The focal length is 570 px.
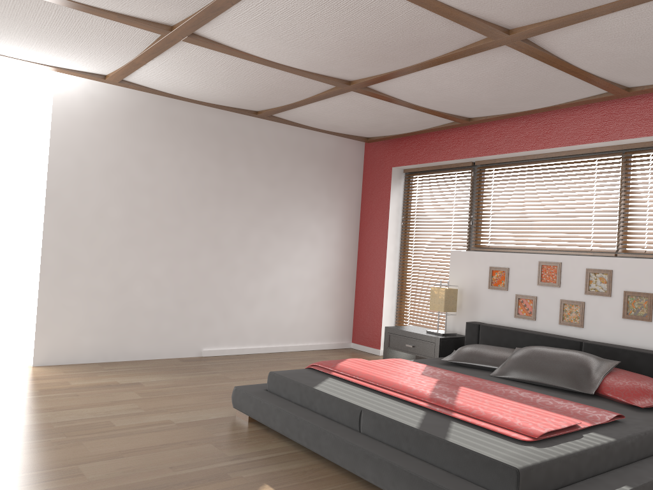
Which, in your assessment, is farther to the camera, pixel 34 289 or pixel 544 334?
pixel 34 289

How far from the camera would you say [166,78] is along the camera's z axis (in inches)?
171

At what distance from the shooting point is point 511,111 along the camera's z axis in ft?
15.4

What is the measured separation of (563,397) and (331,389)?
1422 millimetres

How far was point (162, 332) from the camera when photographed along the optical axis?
5300 millimetres

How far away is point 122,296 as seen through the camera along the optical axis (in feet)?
16.6

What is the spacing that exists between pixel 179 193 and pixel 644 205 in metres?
3.97

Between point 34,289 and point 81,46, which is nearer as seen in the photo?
point 81,46

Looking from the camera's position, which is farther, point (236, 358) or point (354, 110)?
point (236, 358)

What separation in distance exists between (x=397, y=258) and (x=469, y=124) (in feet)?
5.97

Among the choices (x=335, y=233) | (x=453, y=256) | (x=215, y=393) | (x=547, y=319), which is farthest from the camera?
(x=335, y=233)

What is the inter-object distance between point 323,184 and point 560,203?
2.56 m

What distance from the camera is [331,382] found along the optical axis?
3.42m

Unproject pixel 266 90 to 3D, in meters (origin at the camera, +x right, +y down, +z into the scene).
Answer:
(-0.47, -1.21, 4.43)

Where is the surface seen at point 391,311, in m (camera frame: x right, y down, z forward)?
(0.73, 0.75, 6.37)

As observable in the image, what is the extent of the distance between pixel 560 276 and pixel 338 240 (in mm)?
2667

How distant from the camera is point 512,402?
2997 mm

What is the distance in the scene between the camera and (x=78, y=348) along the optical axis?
15.9 feet

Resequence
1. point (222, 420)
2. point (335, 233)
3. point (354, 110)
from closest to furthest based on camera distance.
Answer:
point (222, 420) < point (354, 110) < point (335, 233)

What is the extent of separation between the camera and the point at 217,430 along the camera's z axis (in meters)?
3.33

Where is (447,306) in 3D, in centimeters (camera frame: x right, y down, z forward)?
(110, 56, 511)

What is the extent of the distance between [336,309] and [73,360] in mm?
2851

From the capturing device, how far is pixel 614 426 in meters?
2.85
